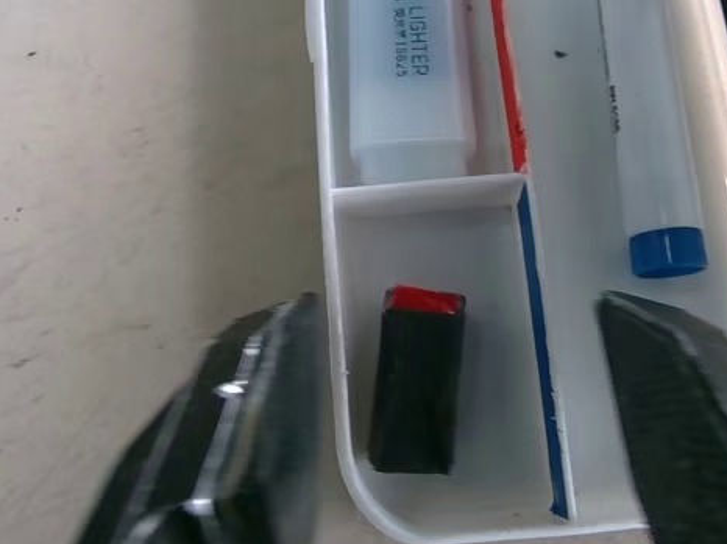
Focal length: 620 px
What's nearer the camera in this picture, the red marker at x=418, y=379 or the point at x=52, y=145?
The red marker at x=418, y=379.
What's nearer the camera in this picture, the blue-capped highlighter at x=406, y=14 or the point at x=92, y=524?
The point at x=92, y=524.
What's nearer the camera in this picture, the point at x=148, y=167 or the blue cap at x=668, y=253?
The blue cap at x=668, y=253.
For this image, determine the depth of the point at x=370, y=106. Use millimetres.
Roughly 119 mm.
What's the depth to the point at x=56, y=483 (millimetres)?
Roughly 123 mm.
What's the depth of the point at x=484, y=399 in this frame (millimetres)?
Roughly 117 mm.
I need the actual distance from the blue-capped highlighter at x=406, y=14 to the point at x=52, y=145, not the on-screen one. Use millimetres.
Roughly 84 mm.
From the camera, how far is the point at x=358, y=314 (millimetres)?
Roughly 123 mm.
